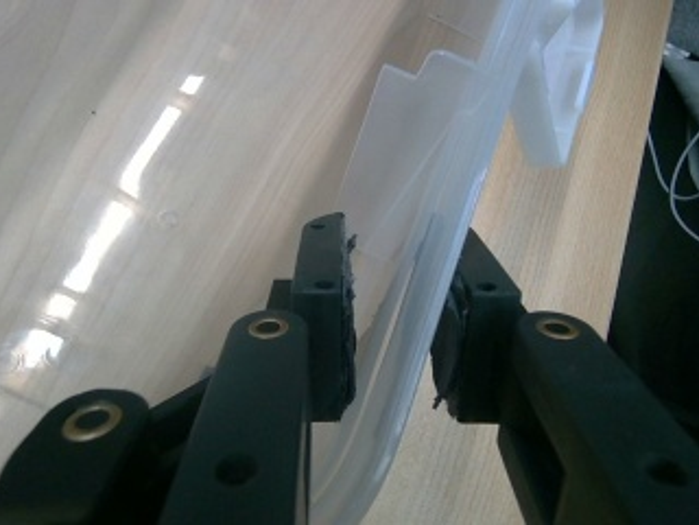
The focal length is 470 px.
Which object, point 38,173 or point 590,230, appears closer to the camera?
point 38,173

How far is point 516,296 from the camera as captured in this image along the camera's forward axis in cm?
8.1

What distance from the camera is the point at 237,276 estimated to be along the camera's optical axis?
0.544 ft

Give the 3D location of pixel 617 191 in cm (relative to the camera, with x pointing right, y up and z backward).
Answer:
(11.8, 3.1, -20.8)

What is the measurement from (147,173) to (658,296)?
0.260m

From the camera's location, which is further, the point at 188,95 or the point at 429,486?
the point at 188,95

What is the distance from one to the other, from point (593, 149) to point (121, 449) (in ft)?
0.724

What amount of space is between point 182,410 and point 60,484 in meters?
0.020

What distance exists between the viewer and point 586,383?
64 millimetres

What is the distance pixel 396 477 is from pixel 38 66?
0.198 metres

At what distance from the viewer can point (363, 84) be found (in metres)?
0.201

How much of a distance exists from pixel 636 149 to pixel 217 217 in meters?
0.189

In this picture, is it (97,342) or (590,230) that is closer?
(97,342)

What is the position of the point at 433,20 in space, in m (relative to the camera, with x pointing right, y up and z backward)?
(0.039, 0.112, -0.219)

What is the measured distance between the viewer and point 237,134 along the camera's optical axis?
18.3cm

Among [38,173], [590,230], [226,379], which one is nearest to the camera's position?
[226,379]

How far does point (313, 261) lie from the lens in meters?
0.092

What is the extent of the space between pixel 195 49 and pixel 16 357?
0.131 meters

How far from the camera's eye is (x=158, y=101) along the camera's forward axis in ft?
0.593

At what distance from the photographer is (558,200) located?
20.0cm

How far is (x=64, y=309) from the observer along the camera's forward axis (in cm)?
15.3

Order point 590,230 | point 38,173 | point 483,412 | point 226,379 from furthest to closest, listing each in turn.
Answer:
point 590,230, point 38,173, point 483,412, point 226,379

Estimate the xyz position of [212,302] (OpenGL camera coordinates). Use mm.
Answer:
(-47, -14, -162)
